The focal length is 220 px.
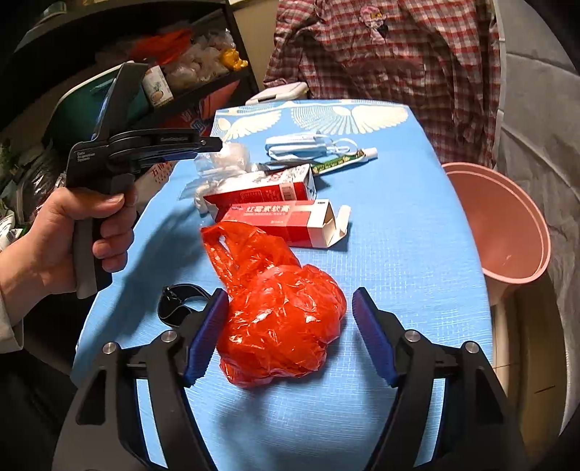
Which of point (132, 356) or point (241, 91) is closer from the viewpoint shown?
point (132, 356)

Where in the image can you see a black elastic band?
[178, 304]

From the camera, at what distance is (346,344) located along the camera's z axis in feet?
0.450

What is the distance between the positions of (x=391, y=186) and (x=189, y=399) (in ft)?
0.936

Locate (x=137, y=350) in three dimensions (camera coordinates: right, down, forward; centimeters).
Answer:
(-6.1, 4.5, 6.5)

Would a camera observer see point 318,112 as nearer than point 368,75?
Yes

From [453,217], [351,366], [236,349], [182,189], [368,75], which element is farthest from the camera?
[368,75]

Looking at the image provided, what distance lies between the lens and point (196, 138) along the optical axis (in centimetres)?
17.8

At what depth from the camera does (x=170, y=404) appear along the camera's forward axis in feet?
0.136

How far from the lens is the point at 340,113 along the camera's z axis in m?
0.426

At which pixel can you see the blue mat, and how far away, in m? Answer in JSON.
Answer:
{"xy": [398, 253], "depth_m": 0.170}

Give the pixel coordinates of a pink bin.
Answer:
(508, 225)

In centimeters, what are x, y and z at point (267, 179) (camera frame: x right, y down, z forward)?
(-2.3, -5.9, 22.2)

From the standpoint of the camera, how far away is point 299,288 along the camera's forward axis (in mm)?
115

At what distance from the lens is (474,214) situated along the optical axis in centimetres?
33.5

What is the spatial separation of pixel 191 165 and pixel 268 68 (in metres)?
0.631

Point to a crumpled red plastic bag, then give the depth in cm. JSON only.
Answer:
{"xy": [283, 326], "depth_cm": 10.0}

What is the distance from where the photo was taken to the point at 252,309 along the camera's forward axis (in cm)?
10.7

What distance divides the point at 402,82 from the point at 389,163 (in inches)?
20.19

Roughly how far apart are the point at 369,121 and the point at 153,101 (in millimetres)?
513

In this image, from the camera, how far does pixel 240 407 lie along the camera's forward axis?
0.398 ft
